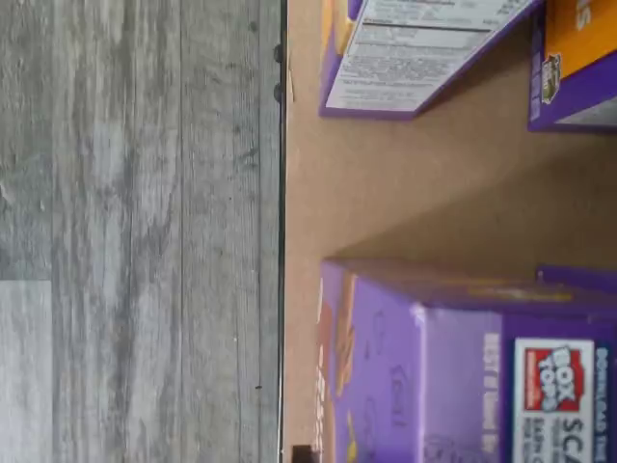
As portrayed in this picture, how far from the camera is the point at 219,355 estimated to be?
1.172 ft

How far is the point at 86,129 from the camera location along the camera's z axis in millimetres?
349

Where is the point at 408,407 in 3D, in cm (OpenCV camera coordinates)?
(1.5, 2.8, 9.9)

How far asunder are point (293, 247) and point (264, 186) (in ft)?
0.26

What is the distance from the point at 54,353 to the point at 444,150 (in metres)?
0.25

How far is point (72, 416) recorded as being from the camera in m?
0.35

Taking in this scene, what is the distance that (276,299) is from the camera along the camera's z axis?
1.180 ft

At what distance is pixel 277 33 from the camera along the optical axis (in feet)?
1.17

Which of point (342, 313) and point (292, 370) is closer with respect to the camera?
point (342, 313)

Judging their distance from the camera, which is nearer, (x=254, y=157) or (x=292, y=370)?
(x=292, y=370)

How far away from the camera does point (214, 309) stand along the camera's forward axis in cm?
35.7

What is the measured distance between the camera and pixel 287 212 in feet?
0.96

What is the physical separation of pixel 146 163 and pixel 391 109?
16.2 cm

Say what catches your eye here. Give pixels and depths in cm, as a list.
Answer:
- tan board (405, 203): 29.2 cm

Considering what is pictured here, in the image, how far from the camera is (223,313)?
35.7 cm

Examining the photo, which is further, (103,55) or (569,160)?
(103,55)

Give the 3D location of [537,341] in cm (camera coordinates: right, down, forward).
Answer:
(3.5, 1.6, 9.2)

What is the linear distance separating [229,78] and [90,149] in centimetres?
9.4
